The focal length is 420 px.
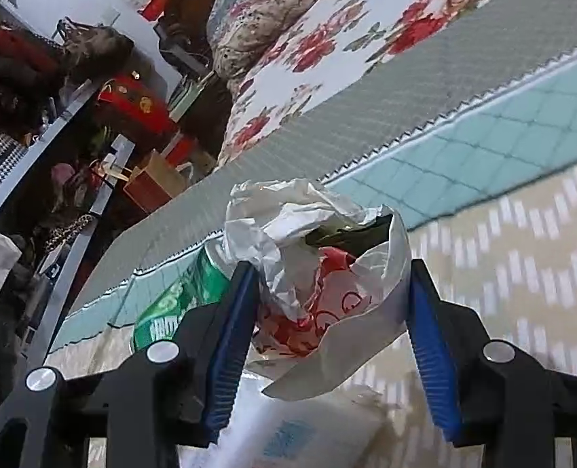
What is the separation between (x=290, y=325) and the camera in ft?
0.37

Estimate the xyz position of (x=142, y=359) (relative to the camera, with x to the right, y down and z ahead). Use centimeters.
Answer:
(-2.9, 2.5, 7.7)

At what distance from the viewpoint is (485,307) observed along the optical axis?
0.17 meters

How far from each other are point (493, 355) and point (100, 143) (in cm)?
227.3

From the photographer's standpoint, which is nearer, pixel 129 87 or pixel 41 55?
pixel 41 55

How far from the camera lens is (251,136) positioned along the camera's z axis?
32.05 inches

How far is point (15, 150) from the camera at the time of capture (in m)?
1.51

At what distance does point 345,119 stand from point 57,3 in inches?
96.64

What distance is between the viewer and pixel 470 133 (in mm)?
237

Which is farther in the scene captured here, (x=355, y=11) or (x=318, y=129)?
(x=355, y=11)

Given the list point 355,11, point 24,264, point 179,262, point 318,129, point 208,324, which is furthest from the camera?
point 24,264

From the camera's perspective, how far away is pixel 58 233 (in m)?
1.48

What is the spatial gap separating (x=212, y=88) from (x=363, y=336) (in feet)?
6.46

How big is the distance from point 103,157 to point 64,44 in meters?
0.73

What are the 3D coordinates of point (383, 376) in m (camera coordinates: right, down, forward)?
(0.043, 0.068, 0.187)

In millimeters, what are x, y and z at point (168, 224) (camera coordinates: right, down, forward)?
(-177, -10, 603)

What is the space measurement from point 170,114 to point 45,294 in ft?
3.68

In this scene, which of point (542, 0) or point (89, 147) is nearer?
point (542, 0)

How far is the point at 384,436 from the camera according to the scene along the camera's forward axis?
166 millimetres

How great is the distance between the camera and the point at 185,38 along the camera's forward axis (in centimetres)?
210.4

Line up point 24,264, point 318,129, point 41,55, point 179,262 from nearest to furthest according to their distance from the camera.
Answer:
1. point 318,129
2. point 179,262
3. point 24,264
4. point 41,55

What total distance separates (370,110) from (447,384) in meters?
0.32

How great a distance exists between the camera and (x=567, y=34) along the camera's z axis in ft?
0.68
